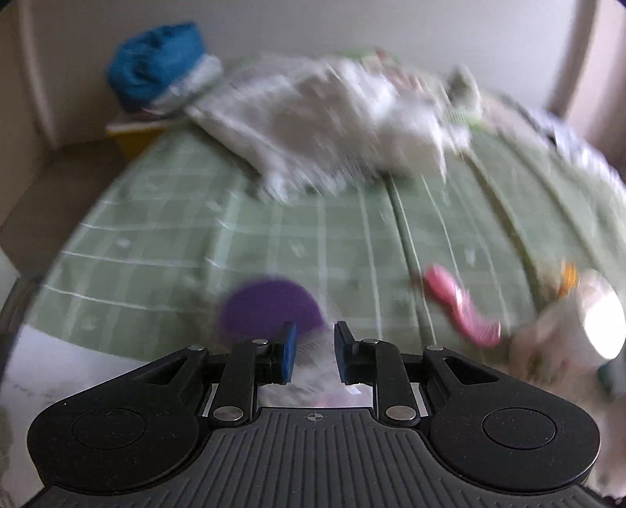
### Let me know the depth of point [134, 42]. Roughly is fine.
Around 74 cm

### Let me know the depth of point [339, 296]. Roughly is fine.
Around 26 cm

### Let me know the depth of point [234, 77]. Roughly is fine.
Around 66 cm

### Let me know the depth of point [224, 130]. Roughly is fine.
Around 38 cm

